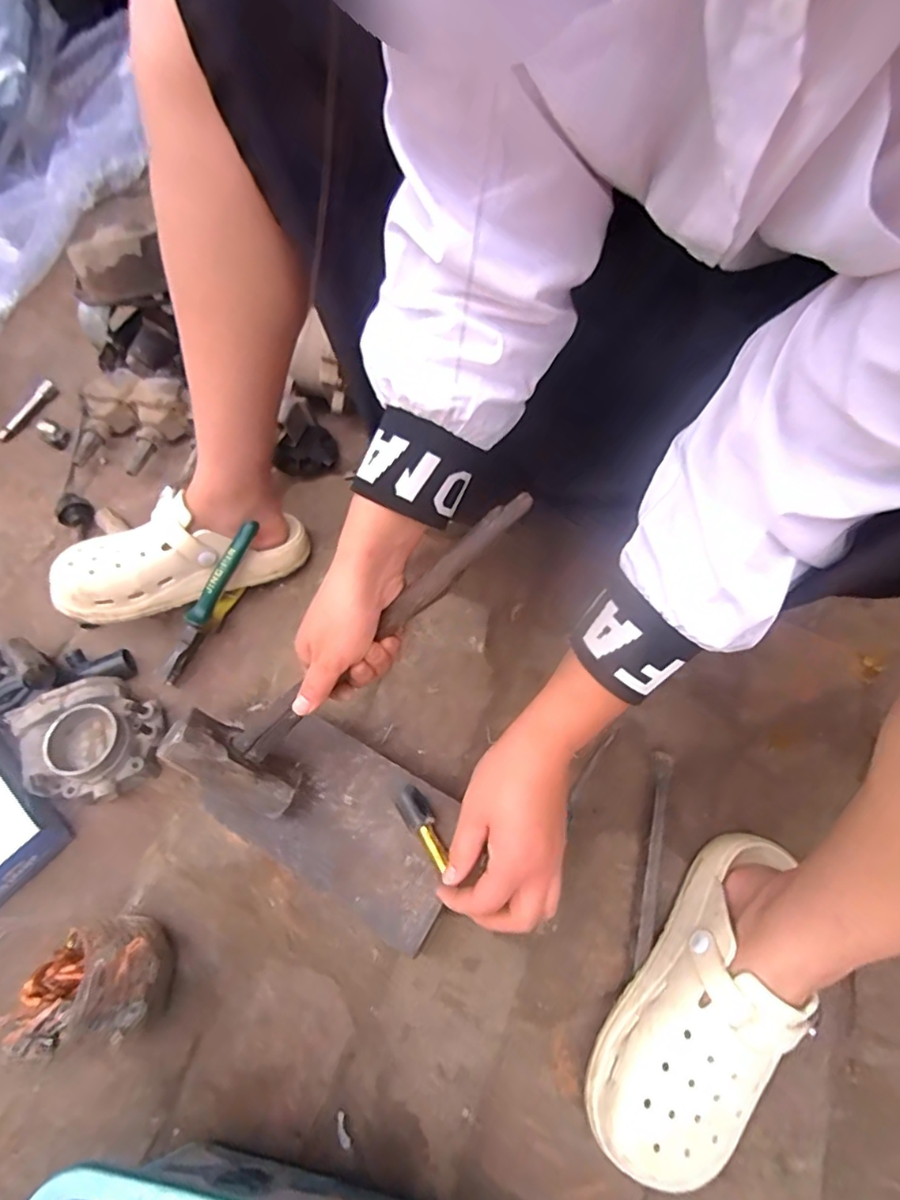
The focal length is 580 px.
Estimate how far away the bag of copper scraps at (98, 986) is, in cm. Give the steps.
Edges: (0, 1019), (175, 967)
True size across the view ≈ 14.2 cm
Apparent size = √((175 − 0)² + (1019 − 967)²) = 183 px
Depth = focal length × true size ÷ apparent size = 580 × 14.2 ÷ 183 = 45.0 cm
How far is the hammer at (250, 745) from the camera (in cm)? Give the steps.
Edges: (526, 493), (264, 816)
True size across the view ≈ 30.9 cm
Apparent size = √((526 − 264)² + (816 − 493)²) = 416 px
Depth = focal length × true size ÷ apparent size = 580 × 30.9 ÷ 416 = 43.1 cm
